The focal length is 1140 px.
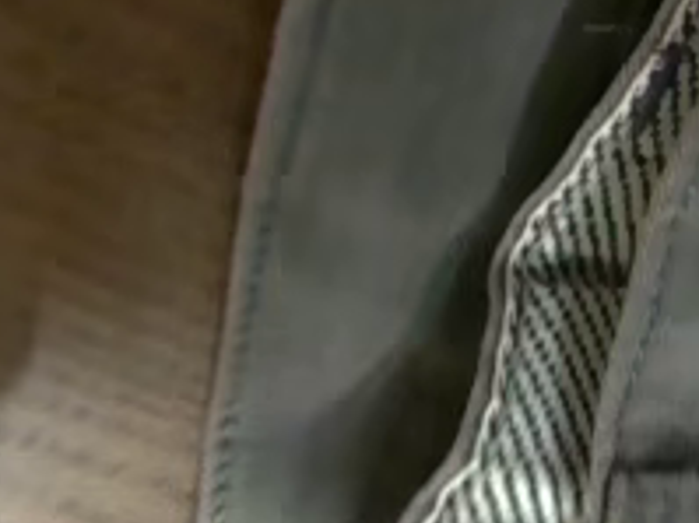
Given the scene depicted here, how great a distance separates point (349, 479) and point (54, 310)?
40mm

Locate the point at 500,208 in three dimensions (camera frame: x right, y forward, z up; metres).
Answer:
(0.017, 0.128, 0.006)

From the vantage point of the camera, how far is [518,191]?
0.128 meters

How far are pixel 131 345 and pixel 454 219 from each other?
0.121ft

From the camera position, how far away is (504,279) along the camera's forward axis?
0.417ft

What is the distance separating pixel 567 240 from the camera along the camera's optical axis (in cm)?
12.6

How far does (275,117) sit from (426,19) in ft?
0.062

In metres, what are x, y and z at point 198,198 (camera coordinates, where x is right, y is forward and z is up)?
(-0.015, 0.122, 0.007)

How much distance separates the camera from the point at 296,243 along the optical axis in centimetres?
12.6

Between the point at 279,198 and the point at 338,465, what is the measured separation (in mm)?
34

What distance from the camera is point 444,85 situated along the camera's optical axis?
0.402 feet

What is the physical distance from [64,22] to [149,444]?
0.155 feet

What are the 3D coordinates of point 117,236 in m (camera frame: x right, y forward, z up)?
(-0.023, 0.121, 0.003)

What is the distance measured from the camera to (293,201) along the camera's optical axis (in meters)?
0.124

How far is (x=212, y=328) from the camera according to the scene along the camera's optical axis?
0.421ft

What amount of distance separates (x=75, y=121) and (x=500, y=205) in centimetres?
4.6

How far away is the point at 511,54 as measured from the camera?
122 millimetres

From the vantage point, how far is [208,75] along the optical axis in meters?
0.117
